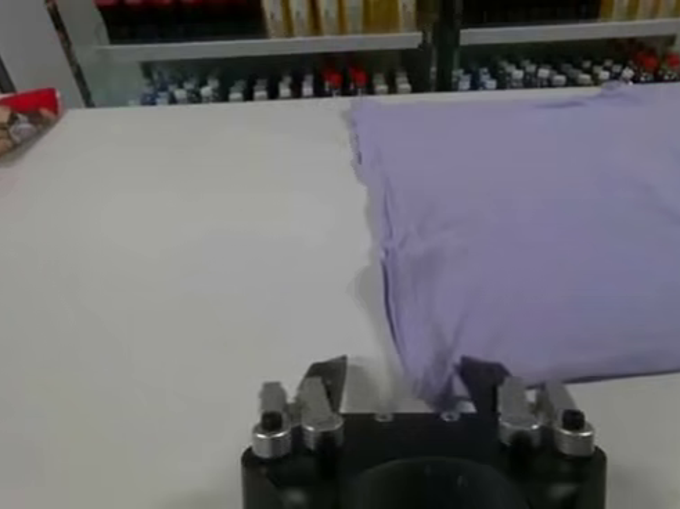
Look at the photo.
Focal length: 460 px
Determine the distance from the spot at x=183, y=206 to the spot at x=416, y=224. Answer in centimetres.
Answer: 19.4
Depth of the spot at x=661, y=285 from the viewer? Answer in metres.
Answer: 0.266
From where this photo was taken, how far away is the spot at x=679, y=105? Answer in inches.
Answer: 20.0
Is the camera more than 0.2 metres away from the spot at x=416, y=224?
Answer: yes
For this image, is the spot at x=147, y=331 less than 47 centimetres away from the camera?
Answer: yes
